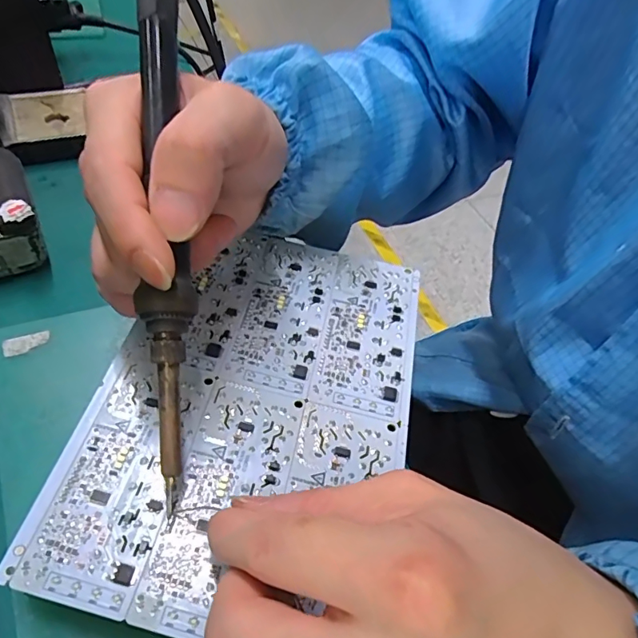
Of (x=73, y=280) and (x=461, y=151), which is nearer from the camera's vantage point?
(x=73, y=280)

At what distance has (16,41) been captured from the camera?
0.377 meters

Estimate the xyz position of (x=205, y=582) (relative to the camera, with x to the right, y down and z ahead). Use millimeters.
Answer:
(-40, 93, 149)

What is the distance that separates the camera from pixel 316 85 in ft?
0.734

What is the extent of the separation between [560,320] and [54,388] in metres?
0.271

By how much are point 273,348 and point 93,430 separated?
0.090 m

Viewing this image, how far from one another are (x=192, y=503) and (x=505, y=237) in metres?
0.298

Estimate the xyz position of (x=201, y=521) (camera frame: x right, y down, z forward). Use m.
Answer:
(-0.044, 0.076, 0.163)

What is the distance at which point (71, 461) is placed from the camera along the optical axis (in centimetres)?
16.8

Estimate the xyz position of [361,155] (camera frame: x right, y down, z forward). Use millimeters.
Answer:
(18, -74, 242)

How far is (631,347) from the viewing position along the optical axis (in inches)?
9.78

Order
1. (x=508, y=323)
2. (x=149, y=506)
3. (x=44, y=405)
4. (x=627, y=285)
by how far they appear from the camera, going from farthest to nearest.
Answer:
(x=508, y=323)
(x=627, y=285)
(x=44, y=405)
(x=149, y=506)

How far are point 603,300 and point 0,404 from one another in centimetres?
29.9

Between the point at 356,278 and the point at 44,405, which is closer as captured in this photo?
the point at 44,405

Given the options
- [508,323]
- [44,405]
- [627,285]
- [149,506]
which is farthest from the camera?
[508,323]

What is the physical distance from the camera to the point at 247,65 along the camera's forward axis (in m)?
0.238

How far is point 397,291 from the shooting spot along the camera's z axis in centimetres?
26.9

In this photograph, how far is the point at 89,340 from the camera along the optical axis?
0.773ft

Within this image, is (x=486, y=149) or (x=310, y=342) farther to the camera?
(x=486, y=149)

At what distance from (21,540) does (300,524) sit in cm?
10.7

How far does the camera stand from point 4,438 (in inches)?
7.57

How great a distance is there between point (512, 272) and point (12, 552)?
0.343 meters

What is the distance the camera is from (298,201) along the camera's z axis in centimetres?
25.0
